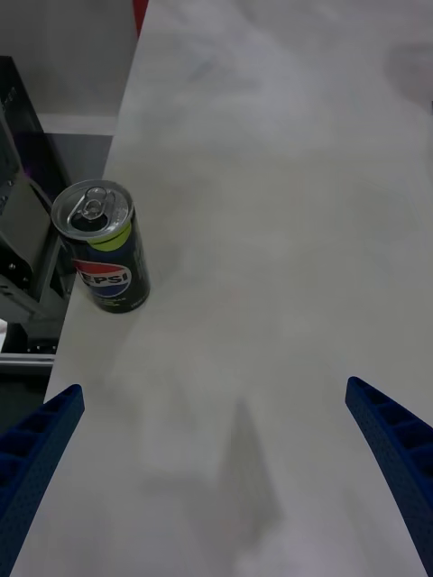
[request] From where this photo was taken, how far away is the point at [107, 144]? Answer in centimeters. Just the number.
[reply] 116.9
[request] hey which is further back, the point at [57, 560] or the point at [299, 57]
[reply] point at [299, 57]
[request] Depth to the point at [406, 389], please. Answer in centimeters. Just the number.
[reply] 27.6
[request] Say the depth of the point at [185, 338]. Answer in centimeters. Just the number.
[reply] 28.9
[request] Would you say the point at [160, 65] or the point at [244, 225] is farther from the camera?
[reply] point at [160, 65]
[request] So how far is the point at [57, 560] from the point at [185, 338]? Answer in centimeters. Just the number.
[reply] 16.2
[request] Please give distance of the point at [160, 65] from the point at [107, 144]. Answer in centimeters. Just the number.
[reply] 74.4
